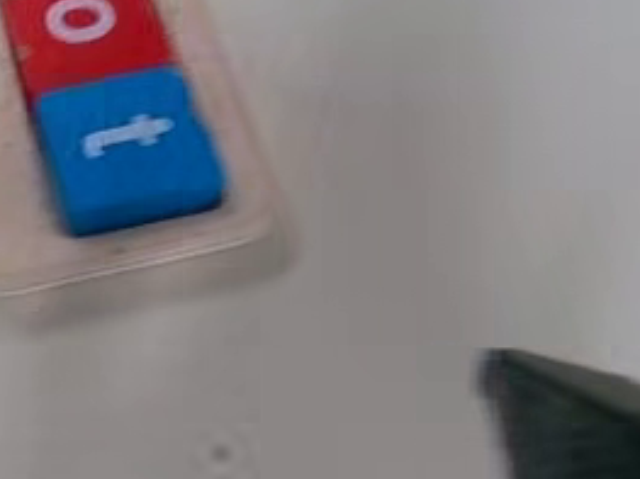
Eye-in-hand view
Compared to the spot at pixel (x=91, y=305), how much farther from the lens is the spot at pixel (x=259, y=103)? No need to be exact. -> 1 in.
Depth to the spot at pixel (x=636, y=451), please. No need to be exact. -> 3 in.
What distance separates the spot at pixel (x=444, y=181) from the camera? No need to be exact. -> 8 in.
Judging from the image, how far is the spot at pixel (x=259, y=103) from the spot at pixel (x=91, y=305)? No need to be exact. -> 2 in.
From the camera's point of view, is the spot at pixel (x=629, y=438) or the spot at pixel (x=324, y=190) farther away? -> The spot at pixel (x=324, y=190).
